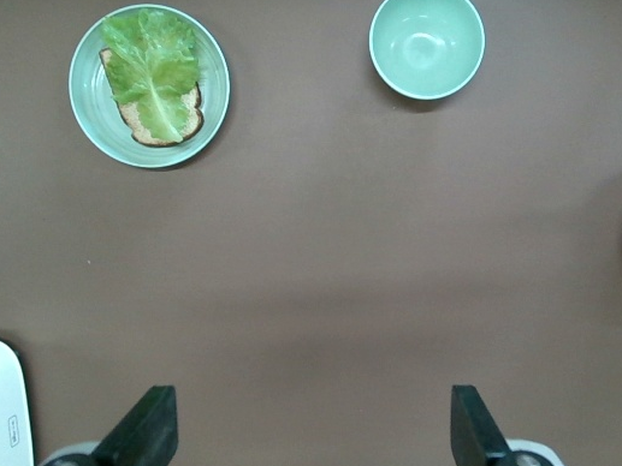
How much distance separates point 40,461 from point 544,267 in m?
0.731

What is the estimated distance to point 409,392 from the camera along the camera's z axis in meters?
0.621

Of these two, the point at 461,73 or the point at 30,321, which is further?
the point at 30,321

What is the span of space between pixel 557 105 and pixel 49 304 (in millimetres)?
718

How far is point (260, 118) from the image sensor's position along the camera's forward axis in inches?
23.74

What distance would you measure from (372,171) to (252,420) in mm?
373

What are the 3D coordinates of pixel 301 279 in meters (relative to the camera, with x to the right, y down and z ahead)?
(-0.012, 0.060, 0.618)

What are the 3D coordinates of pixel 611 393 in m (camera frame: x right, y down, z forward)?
(0.404, 0.216, 0.600)

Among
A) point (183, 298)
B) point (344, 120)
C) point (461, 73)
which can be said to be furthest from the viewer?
point (183, 298)

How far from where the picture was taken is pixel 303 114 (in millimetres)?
598

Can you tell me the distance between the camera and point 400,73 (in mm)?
570

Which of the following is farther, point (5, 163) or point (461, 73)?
point (5, 163)

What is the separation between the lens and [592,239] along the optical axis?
0.583m

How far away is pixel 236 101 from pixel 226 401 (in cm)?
40.0

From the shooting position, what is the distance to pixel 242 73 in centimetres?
59.9

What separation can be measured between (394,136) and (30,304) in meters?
0.532

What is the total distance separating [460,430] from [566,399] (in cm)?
58.1

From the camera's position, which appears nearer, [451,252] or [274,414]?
[451,252]

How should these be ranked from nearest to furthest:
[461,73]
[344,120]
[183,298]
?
1. [461,73]
2. [344,120]
3. [183,298]

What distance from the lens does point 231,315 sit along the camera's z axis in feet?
2.068

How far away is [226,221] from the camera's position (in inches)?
24.37

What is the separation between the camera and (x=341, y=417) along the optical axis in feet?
2.074

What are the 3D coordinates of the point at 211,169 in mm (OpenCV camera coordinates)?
(-129, -82, 614)
